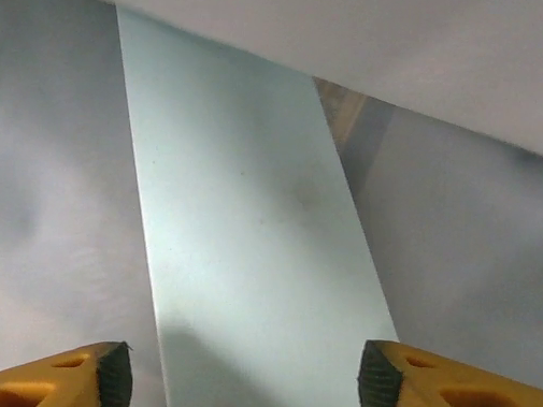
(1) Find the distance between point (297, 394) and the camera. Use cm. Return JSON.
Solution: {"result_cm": 11}
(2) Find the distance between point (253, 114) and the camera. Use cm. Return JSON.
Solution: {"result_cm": 14}
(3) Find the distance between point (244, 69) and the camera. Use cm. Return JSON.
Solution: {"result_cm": 15}
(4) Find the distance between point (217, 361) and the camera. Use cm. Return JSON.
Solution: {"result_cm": 11}
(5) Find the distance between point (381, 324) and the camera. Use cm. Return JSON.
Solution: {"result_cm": 13}
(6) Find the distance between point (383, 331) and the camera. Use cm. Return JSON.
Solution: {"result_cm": 13}
